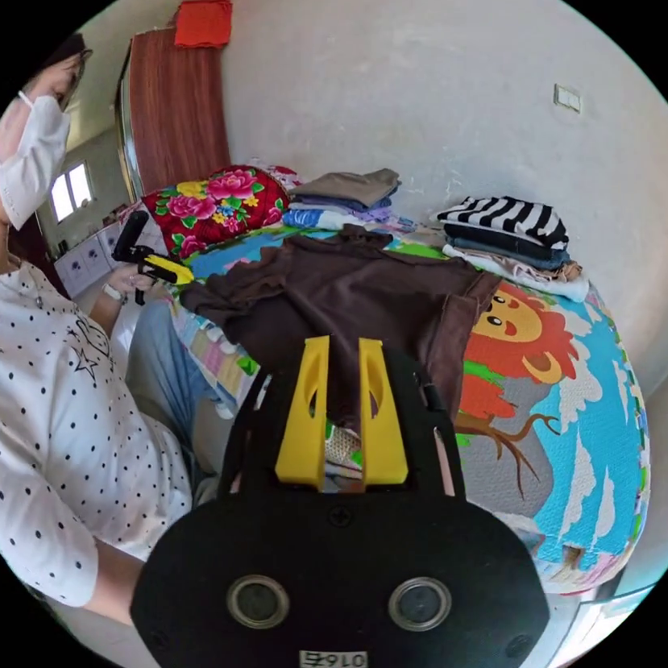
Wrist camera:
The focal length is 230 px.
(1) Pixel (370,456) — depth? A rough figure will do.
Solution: 6 cm
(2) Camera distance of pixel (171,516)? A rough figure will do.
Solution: 26 cm
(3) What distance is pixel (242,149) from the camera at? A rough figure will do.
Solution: 135 cm
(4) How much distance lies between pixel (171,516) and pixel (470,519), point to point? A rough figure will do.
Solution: 48 cm
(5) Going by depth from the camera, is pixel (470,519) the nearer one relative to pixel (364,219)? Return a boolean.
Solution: True
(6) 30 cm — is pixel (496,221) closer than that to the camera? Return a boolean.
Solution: False
